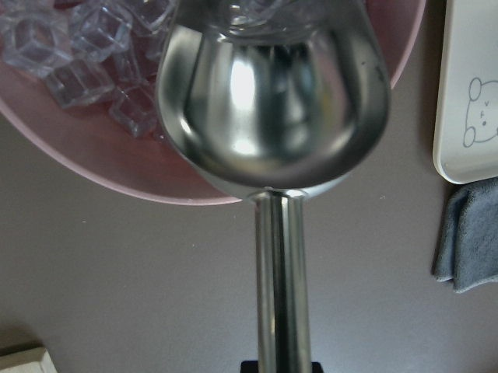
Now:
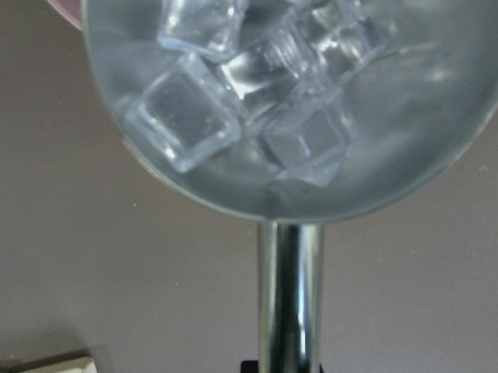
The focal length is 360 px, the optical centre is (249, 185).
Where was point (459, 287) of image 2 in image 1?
[347, 269]
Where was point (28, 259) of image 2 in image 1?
out of view
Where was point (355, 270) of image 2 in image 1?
hidden
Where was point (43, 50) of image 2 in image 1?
out of view
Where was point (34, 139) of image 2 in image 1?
out of view
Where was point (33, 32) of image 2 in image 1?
out of view
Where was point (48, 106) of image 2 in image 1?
out of view
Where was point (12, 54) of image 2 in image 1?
out of view
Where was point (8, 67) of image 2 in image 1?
out of view
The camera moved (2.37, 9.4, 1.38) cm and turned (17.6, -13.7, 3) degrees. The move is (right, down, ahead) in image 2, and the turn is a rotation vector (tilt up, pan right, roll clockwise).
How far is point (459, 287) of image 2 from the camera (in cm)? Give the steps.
Same point in image 1: (347, 269)
Lens distortion: small
Corrected for the turn = (347, 269) rotated by (-17.6, 13.7, -3) degrees = (480, 408)
Shift in y = 408 - 287 = 121 px
Pixels from centre = 408 - 185 = 223 px
Depth = (focal length * move down - pixels from centre * move ahead) / shift = (360 * 9.4 - 223 * 1.38) / 121 = (3384 - 307.74) / 121 = 3076.26 / 121 = 25.4 cm
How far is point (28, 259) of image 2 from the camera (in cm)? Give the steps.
Same point in image 1: out of view, so can't triangulate
Estimated depth: about 24.9 cm
